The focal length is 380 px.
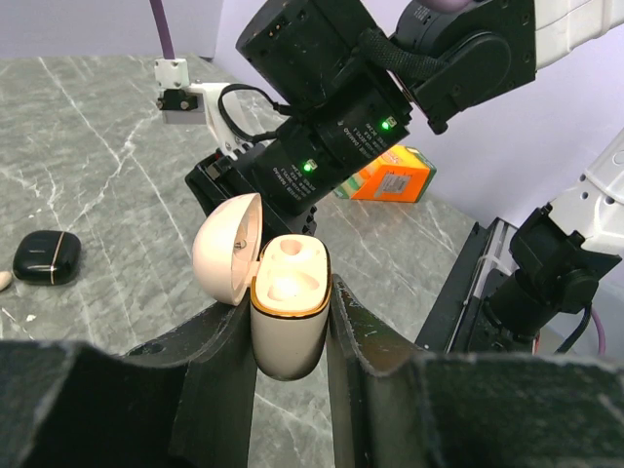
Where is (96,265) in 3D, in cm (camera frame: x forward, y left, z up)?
(34.1, 19.3, -2.6)

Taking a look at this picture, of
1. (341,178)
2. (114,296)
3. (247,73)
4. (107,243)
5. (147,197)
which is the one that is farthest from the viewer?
(247,73)

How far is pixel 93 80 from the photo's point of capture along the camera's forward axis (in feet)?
1.977

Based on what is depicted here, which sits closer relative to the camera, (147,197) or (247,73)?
(147,197)

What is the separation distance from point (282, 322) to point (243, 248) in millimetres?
30

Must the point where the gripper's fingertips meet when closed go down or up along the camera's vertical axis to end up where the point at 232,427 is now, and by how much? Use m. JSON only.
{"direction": "down", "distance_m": 0.025}

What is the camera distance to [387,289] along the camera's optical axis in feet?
1.476

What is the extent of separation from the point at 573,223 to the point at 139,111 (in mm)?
582

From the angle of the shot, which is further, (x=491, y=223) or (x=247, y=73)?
(x=247, y=73)

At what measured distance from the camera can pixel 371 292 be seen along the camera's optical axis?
43.6 centimetres

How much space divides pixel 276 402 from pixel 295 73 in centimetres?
24.0

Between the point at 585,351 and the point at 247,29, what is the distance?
21.18 inches

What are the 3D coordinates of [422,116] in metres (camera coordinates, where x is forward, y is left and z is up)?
(0.693, -0.204, 0.218)

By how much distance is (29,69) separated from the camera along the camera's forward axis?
563 mm

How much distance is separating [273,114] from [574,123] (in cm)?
50.6

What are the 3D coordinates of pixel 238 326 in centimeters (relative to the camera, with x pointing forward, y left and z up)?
(9.2, 1.8, -2.2)

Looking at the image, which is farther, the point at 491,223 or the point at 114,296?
the point at 491,223

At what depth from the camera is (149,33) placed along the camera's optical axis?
0.736m

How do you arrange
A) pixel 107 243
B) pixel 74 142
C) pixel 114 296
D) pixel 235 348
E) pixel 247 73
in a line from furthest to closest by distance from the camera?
pixel 247 73 > pixel 74 142 > pixel 107 243 > pixel 114 296 > pixel 235 348

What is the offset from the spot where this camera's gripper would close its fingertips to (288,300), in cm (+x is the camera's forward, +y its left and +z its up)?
(-4.7, 0.0, 0.0)

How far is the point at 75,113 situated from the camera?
0.515m

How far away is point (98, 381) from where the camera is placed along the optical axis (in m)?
0.037

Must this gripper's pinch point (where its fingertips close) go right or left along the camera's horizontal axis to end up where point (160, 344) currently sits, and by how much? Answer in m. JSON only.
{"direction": "left", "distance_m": 0.025}

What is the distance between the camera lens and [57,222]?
36.4cm

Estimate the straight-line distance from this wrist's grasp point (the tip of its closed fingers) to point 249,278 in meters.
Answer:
0.036

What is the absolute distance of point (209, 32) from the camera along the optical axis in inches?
32.97

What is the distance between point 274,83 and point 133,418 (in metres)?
0.217
